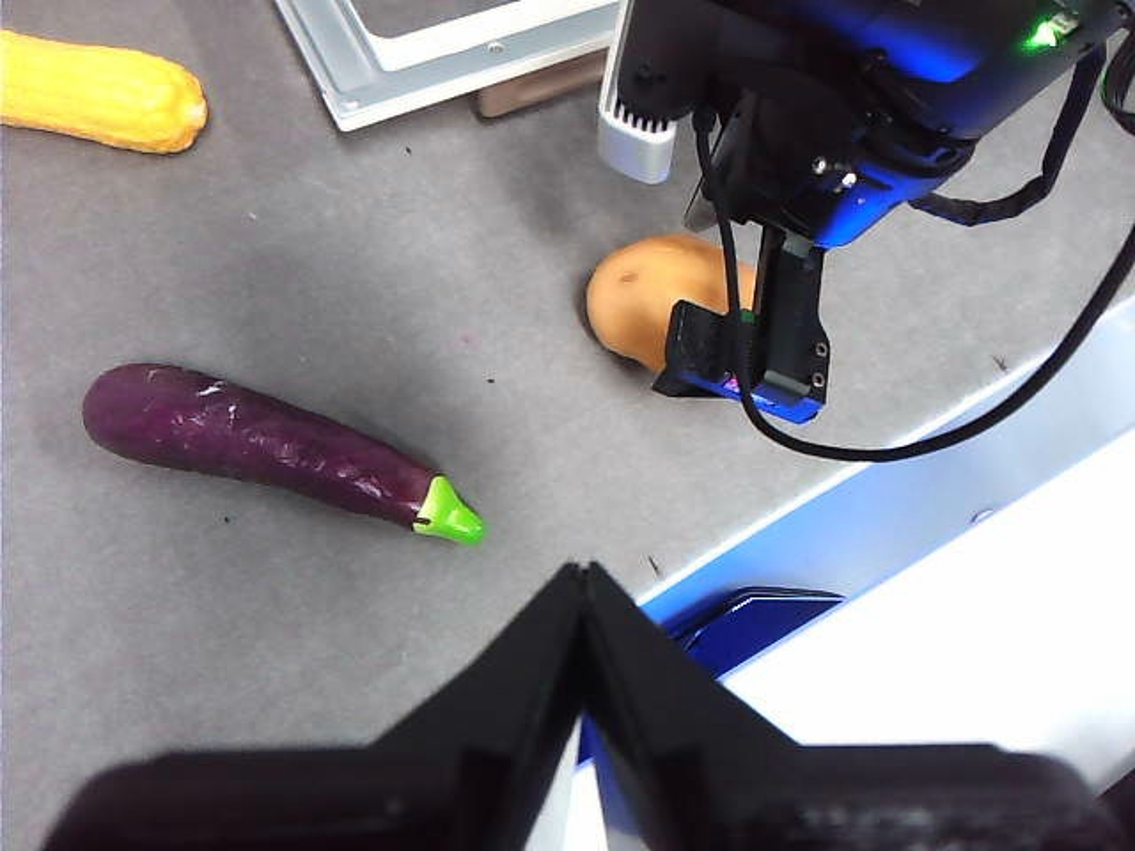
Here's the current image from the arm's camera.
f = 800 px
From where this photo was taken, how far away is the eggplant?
31.9 cm
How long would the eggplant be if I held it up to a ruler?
15.3 cm
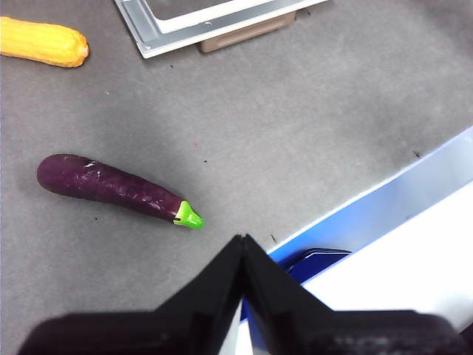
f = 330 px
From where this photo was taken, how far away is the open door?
39.0 cm
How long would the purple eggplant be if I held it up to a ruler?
15.1 cm
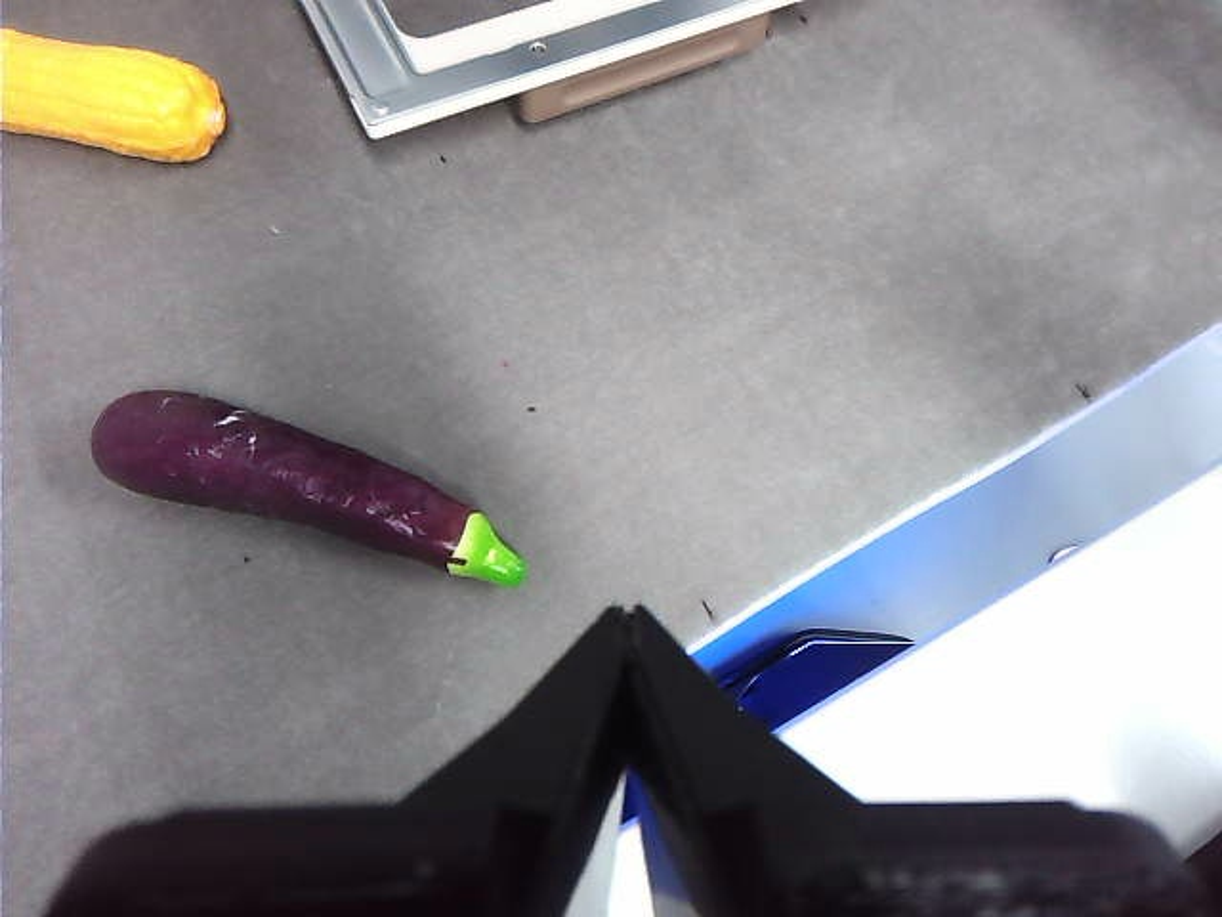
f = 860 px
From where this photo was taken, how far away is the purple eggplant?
31.7 cm
